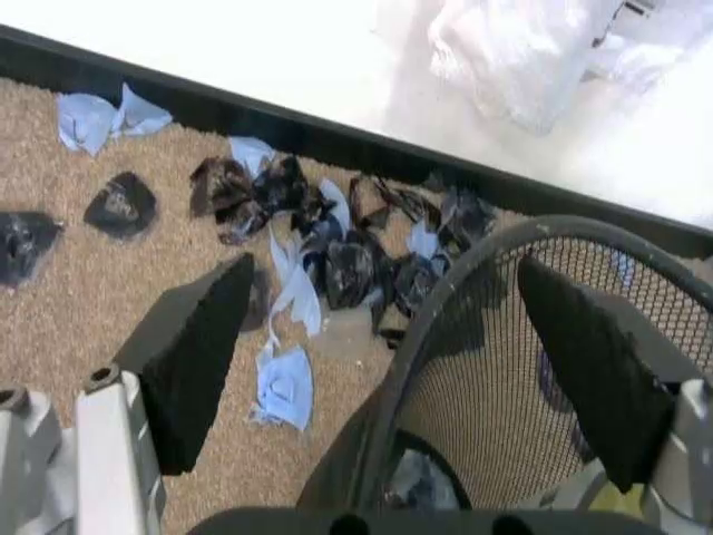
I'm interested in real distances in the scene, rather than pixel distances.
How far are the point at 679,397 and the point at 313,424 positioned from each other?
1.032ft

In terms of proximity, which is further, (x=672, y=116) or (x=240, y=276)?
(x=672, y=116)

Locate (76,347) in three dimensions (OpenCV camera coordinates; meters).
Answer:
(-0.249, 0.050, 0.318)

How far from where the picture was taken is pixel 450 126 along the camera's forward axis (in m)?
0.426

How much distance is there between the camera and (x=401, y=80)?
384mm

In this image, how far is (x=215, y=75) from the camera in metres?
0.380

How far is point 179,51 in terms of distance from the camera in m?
0.361

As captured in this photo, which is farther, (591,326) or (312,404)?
(312,404)

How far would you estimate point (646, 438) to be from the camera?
0.257 ft

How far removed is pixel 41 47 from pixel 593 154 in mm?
625

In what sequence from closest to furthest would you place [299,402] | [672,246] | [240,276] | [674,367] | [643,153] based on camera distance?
[674,367] < [240,276] < [299,402] < [643,153] < [672,246]

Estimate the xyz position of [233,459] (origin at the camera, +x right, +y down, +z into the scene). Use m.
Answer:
(-0.111, 0.127, 0.325)

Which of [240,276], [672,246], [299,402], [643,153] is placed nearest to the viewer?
[240,276]

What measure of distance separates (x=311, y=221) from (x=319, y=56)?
0.130 m

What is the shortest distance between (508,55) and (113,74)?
379mm

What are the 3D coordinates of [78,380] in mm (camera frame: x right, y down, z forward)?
(-241, 71, 311)

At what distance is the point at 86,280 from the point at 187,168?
0.132 m

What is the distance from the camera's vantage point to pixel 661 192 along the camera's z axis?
509 mm

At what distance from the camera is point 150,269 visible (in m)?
0.359

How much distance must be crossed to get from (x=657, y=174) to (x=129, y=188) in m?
0.655

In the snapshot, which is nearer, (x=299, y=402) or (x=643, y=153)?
(x=299, y=402)

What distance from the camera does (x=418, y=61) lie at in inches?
14.44

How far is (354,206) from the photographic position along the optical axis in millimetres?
450
